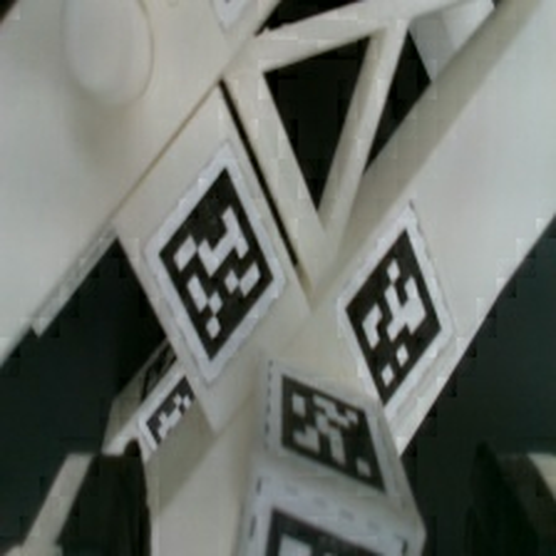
From where the picture was taken, pixel [254, 55] is about 4 inches away.
The z-distance from the camera to pixel [6, 309] is 4 inches.
Pixel [80, 207] sits 4 inches from the camera.
